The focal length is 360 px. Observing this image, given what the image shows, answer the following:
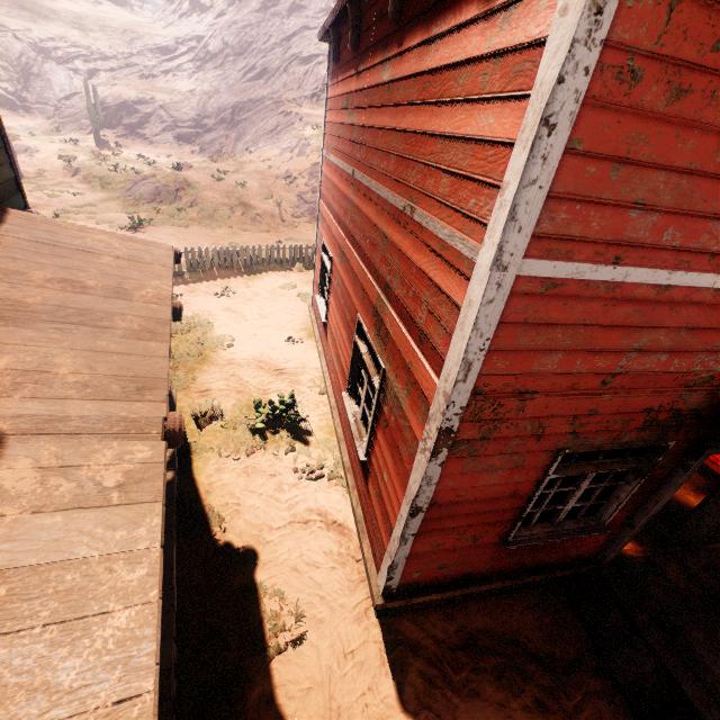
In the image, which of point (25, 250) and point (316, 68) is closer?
point (25, 250)

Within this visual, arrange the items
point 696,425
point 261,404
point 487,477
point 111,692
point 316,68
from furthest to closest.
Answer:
point 316,68
point 261,404
point 696,425
point 487,477
point 111,692

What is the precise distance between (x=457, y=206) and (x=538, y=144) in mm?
757

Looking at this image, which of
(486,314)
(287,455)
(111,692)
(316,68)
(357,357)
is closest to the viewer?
(111,692)

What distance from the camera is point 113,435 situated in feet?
7.46

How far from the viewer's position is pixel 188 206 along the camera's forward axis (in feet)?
65.4

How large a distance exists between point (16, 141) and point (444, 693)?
43.3 metres

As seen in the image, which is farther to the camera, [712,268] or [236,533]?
[236,533]

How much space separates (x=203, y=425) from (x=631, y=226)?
292 inches

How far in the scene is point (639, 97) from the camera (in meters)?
1.79

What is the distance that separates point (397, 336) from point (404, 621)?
400 cm

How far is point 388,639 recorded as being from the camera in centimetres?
471

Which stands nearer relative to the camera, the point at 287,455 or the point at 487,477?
the point at 487,477

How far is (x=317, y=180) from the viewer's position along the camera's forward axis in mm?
22797

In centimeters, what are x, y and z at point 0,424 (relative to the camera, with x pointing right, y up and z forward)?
(-207, -37, 207)

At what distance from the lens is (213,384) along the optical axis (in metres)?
8.58

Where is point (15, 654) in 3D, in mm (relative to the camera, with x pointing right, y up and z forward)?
(-1262, -1077, 1317)

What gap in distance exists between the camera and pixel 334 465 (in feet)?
22.4

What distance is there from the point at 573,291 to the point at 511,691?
5.00 m

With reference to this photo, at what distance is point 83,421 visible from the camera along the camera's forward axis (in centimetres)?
228

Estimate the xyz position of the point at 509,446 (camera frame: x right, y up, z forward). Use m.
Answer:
(1.31, -0.76, 3.17)

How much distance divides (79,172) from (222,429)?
1109 inches

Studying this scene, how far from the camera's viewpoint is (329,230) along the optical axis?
25.5ft
